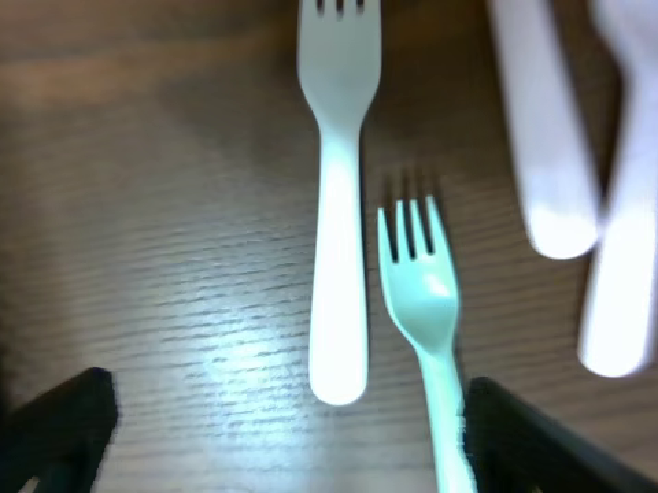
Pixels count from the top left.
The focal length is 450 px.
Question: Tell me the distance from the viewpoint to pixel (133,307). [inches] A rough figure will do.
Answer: 7 in.

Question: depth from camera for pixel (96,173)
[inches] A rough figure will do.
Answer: It's 6 in away.

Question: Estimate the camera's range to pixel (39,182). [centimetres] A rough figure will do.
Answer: 15 cm or so.

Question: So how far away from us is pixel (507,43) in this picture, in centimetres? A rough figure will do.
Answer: Roughly 14 cm from the viewpoint.

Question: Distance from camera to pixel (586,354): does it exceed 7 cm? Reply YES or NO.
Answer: YES

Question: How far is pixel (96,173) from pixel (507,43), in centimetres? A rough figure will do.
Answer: My estimate is 14 cm.

